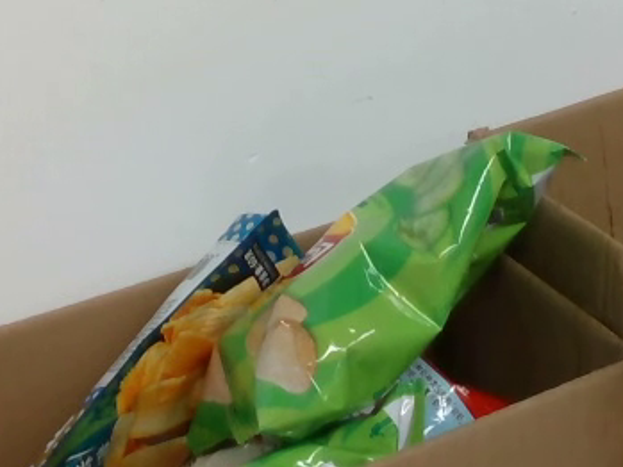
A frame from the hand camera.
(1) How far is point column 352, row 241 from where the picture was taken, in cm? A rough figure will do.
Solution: 47 cm
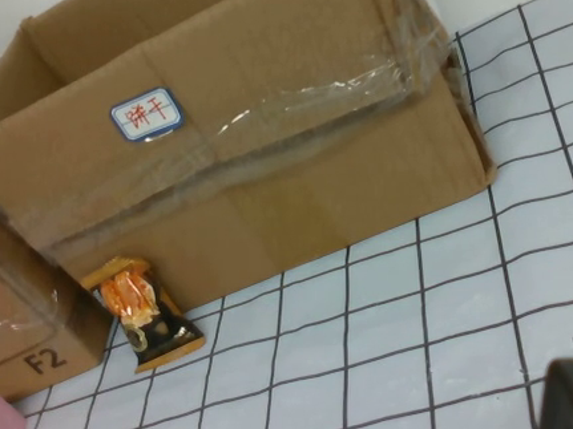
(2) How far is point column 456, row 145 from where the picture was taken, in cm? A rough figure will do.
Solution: 47 cm
